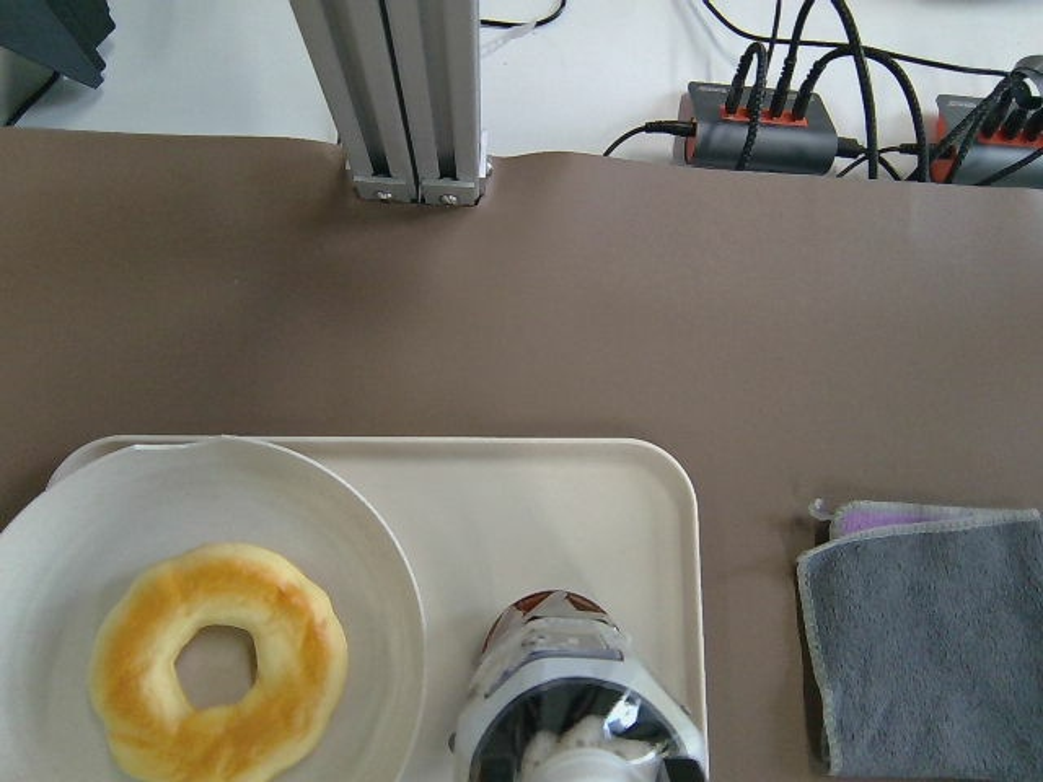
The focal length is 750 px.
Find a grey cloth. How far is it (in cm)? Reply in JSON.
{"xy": [921, 611], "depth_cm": 36.1}
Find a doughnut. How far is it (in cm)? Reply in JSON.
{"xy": [237, 585], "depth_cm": 32.0}
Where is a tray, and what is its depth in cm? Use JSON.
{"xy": [497, 520], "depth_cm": 36.5}
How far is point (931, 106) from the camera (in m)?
0.53
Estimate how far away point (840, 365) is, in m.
0.39
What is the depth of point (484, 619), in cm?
35.6
